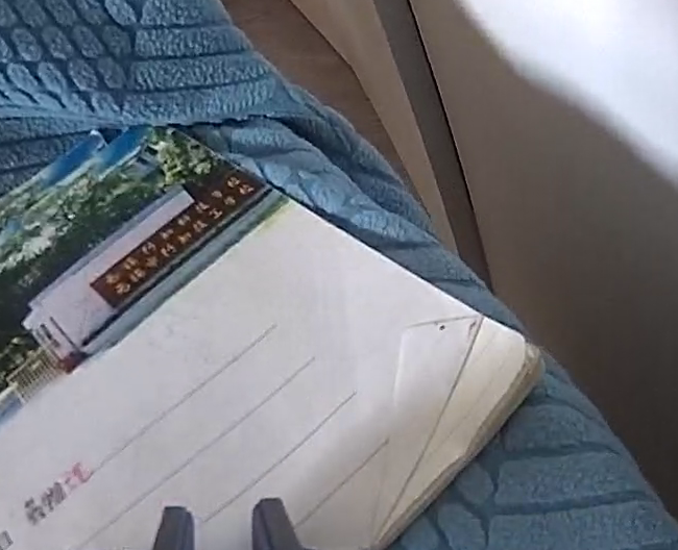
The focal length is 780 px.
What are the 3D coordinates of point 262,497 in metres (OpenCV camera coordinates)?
(-0.015, 0.044, 0.150)

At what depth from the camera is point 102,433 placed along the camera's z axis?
6.74 inches

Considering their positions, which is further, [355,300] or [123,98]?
[123,98]

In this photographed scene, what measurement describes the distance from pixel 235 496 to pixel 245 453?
0.039 ft

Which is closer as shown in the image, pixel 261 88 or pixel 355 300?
pixel 355 300

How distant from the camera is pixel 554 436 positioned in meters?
0.15

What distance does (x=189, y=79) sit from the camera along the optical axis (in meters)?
0.24

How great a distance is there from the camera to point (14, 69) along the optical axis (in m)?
0.22

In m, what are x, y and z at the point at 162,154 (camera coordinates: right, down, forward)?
(-0.054, -0.038, 0.235)

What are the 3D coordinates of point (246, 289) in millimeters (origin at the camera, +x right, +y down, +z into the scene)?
(-23, 3, 192)

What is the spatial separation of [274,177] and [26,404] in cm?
9.2

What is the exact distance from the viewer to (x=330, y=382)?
168mm

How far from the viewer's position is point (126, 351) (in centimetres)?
18.9

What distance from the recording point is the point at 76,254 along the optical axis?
216 millimetres

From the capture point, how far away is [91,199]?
9.08 inches

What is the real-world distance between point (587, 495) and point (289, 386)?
0.07m

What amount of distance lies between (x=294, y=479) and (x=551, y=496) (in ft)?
0.17

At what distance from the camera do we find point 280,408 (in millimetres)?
166

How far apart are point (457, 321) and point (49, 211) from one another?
13.7 centimetres

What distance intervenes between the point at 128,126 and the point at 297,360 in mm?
116
